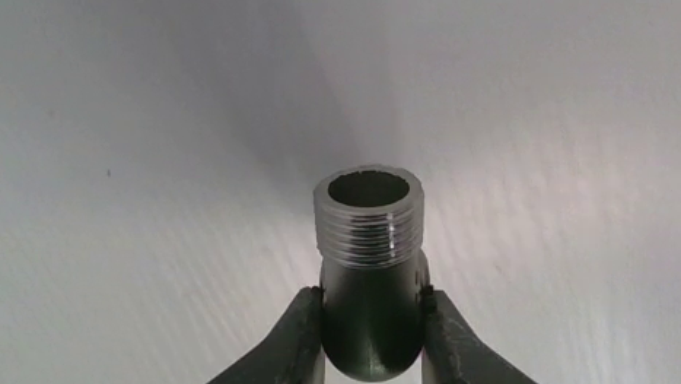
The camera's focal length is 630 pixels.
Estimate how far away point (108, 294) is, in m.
0.171
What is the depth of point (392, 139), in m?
0.156
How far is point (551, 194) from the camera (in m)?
0.168
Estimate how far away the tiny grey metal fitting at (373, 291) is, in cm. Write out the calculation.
Actual size: about 4.3 cm
Edges: (367, 167), (378, 380)
Size in pixels = sqrt((378 - 367)^2 + (380 - 167)^2) = 213 px
Depth = focal length * actual size / size in pixels = 630 * 4.3 / 213 = 12.7 cm
